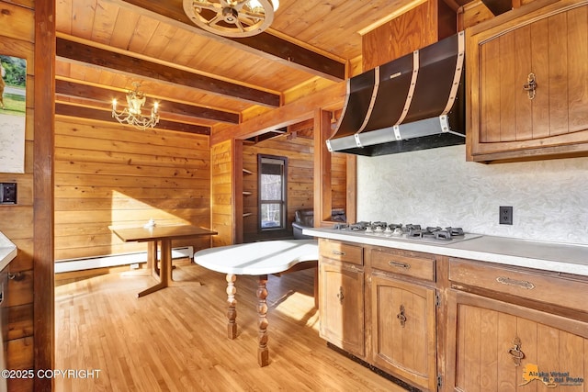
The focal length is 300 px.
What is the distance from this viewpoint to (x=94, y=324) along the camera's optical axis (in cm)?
278

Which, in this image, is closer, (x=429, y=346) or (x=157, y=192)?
(x=429, y=346)

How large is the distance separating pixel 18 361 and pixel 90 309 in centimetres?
189

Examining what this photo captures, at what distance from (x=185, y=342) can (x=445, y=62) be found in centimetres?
288

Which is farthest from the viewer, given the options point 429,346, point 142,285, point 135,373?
point 142,285

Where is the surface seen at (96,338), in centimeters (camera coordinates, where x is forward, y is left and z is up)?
(251, 166, -120)

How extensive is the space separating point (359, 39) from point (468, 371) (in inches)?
101

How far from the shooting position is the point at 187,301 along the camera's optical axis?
3.38 m

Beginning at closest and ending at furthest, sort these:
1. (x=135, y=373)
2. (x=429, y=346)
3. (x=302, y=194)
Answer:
(x=429, y=346)
(x=135, y=373)
(x=302, y=194)

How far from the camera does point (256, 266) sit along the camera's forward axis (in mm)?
2020

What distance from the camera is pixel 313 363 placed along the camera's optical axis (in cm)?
215

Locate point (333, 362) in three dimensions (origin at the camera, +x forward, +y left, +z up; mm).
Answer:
(2160, -283, -1203)

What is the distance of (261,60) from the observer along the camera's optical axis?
302 centimetres

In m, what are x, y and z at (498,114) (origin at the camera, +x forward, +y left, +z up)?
(1.71, -1.17, 0.47)

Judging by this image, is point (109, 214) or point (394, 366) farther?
point (109, 214)

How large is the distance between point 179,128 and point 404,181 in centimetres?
418

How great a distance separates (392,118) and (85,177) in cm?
458

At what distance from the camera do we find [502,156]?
171 cm

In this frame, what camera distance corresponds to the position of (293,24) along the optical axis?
2.38m

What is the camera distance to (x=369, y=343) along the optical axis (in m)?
2.00

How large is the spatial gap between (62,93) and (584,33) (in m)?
4.58

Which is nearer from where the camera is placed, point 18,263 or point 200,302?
point 18,263

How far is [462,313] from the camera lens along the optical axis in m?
1.55
